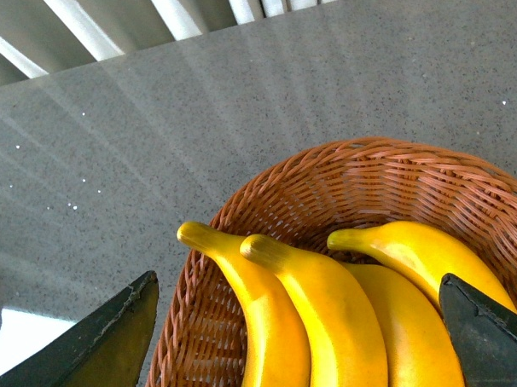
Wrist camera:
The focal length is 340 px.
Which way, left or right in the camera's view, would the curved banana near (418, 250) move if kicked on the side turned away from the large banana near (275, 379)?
Left

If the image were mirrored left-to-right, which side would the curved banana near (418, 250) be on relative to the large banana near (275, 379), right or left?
Left

